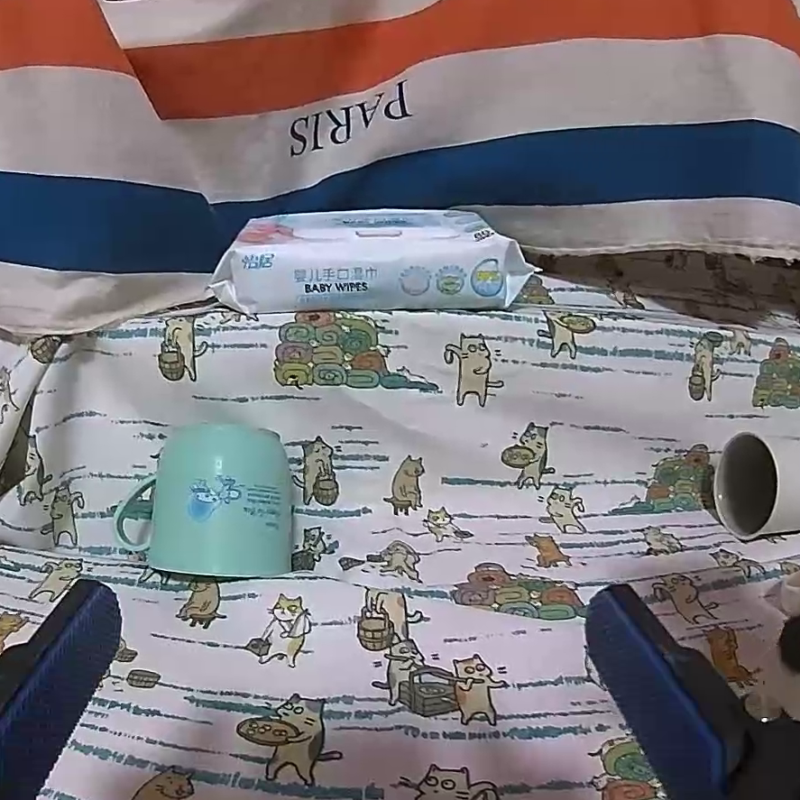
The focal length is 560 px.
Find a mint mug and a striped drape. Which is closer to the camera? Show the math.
Mint mug: at (222, 500), depth ~ 30.9 cm
Striped drape: at (398, 49), depth ~ 37.9 cm
Comparison: 30.9 < 37.9
Closer to the camera: mint mug
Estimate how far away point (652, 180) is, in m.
0.372
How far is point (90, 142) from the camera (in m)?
0.308
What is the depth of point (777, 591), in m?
0.265
